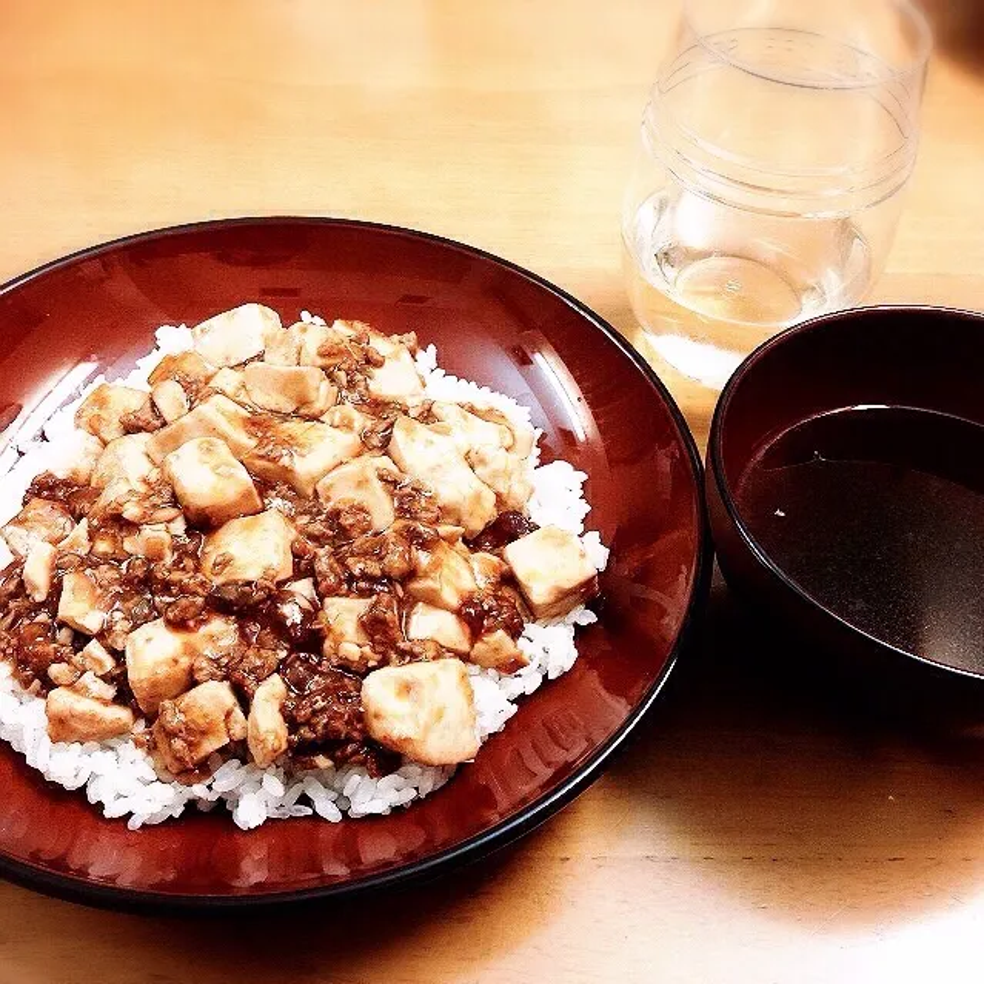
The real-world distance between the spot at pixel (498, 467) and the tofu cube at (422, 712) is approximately 8.5 centimeters.
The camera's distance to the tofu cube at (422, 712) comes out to 38.9 centimeters.
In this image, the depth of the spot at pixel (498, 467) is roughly 44.8 centimeters.
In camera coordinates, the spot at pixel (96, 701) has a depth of 39.6 centimeters.
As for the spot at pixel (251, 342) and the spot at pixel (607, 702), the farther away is the spot at pixel (251, 342).
